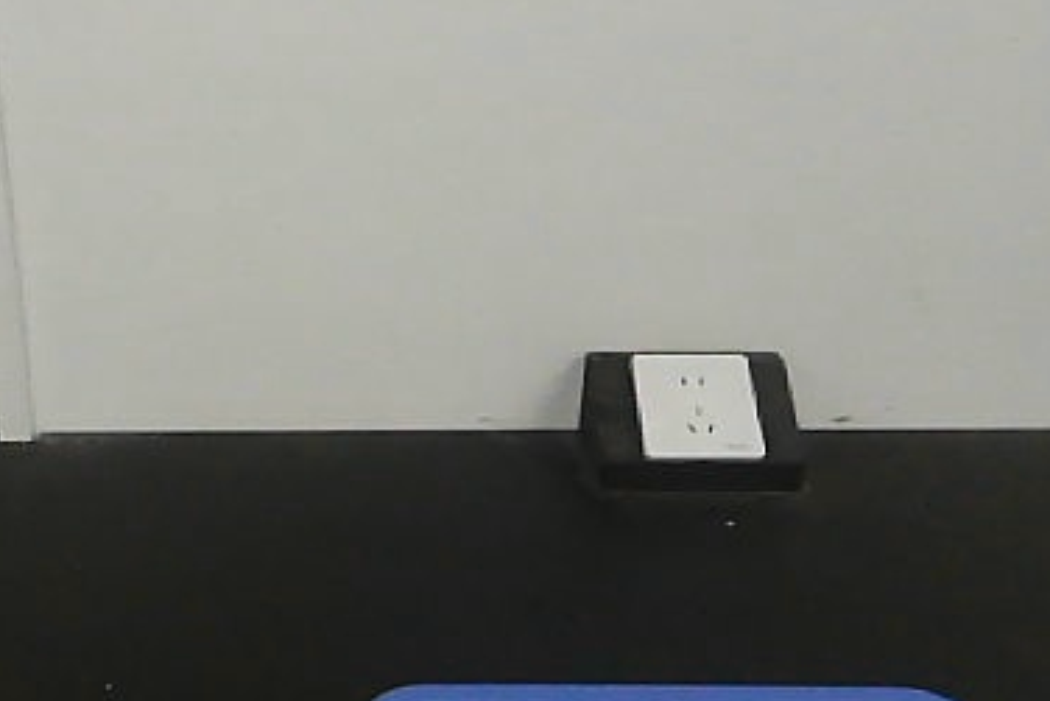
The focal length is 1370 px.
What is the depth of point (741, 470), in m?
0.983
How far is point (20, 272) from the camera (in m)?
1.003
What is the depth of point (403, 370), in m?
1.046
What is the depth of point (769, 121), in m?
0.969
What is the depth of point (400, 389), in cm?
105.2
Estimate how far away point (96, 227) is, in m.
0.998
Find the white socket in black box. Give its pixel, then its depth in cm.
(649, 420), 98.8 cm
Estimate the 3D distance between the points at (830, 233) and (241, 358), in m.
0.447
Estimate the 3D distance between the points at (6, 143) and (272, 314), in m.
0.227
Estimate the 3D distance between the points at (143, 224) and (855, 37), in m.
0.518
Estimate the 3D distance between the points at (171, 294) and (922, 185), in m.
0.555
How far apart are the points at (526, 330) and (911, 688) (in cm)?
38.7
